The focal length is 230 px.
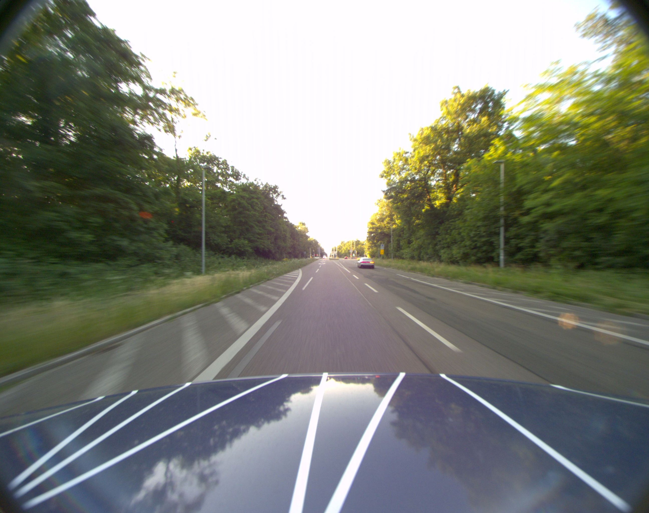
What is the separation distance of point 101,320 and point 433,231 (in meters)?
31.3

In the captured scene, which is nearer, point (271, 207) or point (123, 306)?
point (123, 306)

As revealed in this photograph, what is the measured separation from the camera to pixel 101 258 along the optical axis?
12383 millimetres

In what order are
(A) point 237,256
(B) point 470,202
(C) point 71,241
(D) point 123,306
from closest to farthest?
(D) point 123,306 < (C) point 71,241 < (B) point 470,202 < (A) point 237,256

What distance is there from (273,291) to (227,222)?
642 inches

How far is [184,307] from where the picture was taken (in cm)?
741

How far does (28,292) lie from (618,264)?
23892 millimetres

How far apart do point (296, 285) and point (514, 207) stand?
16308 millimetres

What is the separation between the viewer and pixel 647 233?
9771 millimetres

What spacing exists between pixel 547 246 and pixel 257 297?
58.9 ft

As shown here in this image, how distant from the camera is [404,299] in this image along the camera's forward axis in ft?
27.9

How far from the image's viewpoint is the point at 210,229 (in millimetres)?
23512

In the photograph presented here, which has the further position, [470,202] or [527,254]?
[470,202]

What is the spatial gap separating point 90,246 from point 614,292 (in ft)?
75.4

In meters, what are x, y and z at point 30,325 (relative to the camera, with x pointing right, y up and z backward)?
(-5.57, -1.24, -4.31)

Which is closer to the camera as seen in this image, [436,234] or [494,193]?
[494,193]

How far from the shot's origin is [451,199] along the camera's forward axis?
33.3m

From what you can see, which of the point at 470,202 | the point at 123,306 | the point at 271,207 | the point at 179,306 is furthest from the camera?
the point at 271,207

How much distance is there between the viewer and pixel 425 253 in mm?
34386

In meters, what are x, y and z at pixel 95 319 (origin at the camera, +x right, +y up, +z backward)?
(-5.62, -1.47, -5.56)

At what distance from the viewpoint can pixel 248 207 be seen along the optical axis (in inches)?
1182

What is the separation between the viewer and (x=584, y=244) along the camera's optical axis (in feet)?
40.1

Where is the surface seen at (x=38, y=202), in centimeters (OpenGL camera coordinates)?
(-1275, 252, -1011)
